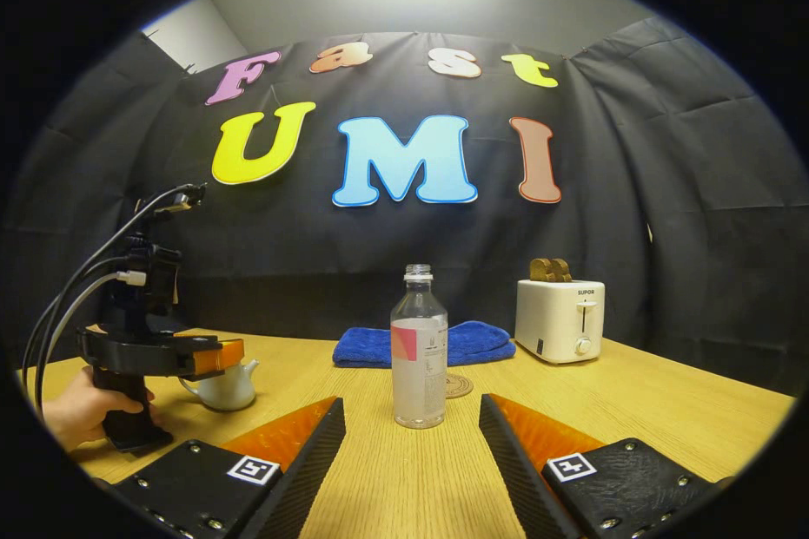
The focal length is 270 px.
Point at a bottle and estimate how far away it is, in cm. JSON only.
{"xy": [418, 353], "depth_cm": 25.0}
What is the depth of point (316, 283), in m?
0.64
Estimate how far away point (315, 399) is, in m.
0.33
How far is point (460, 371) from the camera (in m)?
0.44
